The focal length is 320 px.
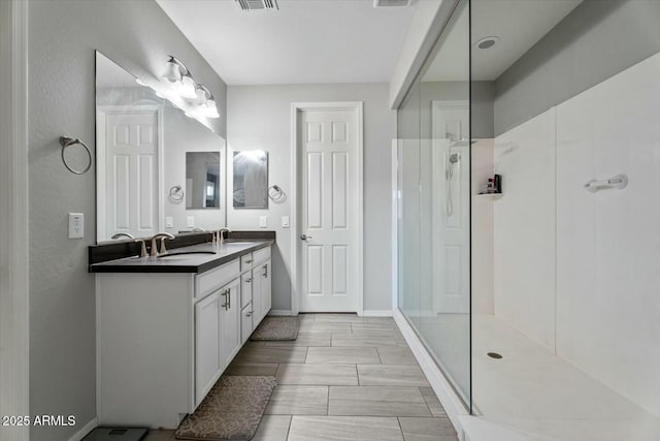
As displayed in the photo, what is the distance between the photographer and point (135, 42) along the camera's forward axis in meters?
1.99

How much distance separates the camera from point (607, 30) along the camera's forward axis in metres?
1.97

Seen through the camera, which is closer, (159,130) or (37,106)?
(37,106)

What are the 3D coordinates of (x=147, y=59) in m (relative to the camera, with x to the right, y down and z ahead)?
(-1.22, -1.08, 2.12)

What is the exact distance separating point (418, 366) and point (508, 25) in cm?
270

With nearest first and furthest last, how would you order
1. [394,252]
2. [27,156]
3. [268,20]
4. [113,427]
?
[27,156] → [113,427] → [268,20] → [394,252]

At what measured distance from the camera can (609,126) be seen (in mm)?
1914

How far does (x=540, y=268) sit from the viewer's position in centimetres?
265

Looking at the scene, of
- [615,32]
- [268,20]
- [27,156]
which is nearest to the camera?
[27,156]

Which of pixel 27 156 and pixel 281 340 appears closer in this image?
pixel 27 156

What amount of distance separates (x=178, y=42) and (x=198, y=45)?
0.90ft

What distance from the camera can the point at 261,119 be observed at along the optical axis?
3.59 m

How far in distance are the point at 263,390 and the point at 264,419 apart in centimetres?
25

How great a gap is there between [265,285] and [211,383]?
1434 millimetres

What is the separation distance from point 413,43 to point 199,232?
2.40 metres

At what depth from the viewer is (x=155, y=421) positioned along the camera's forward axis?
1595 mm

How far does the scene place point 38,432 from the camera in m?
1.31

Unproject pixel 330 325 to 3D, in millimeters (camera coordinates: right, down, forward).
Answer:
(5, 1074, 3221)

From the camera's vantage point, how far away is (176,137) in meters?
2.46

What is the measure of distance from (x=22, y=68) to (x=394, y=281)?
10.5ft

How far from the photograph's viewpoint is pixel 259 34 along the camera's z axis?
262 centimetres

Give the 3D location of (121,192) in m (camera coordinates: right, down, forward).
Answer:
(-1.20, -0.16, 1.80)

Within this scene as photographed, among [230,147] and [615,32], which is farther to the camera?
[230,147]
